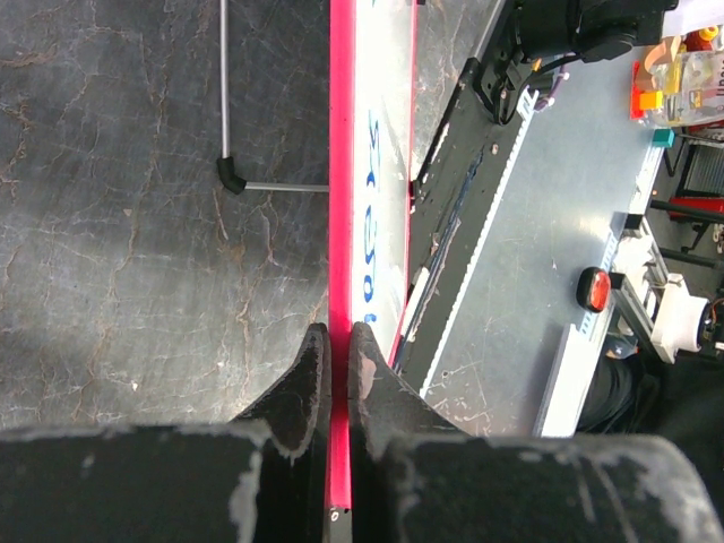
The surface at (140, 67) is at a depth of 11 inches.
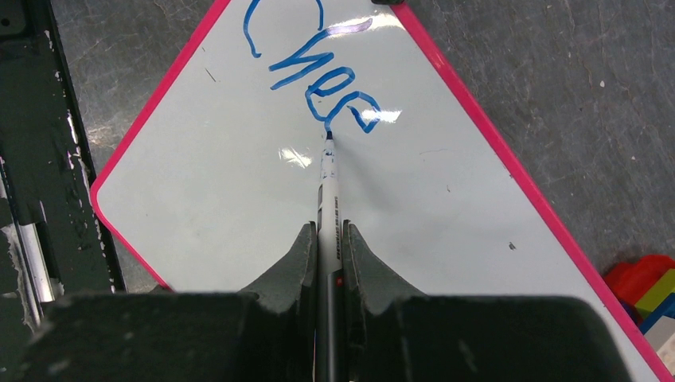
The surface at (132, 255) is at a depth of 12 inches.
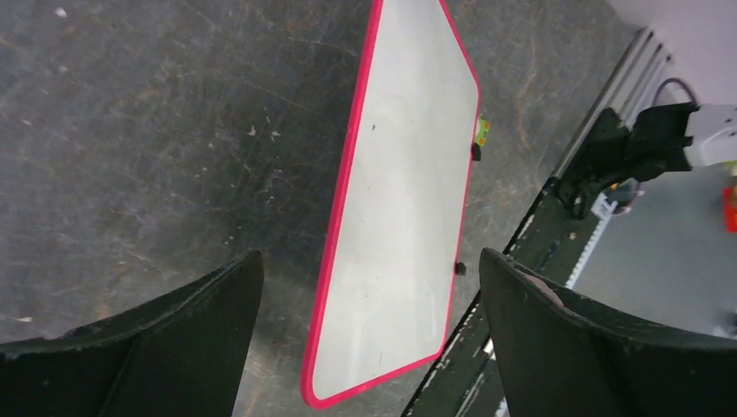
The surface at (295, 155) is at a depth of 17 inches.
